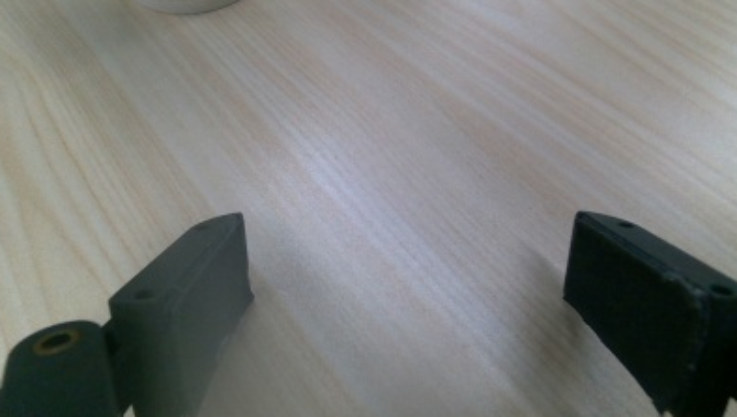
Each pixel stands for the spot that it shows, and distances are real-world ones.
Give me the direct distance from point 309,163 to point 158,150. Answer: 1.9 in
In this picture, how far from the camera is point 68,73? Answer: 5.4 in
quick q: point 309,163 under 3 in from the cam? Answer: No
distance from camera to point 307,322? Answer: 4.1 in
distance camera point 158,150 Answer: 4.9 in
